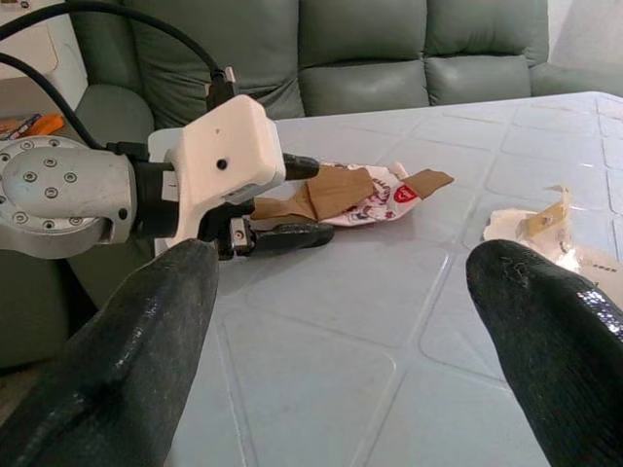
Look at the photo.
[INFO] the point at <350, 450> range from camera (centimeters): 17.3
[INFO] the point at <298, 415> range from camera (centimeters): 18.5
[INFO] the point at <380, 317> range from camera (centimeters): 23.8
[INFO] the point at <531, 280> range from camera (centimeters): 7.6
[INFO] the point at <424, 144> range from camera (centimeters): 47.9
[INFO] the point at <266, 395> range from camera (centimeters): 19.3
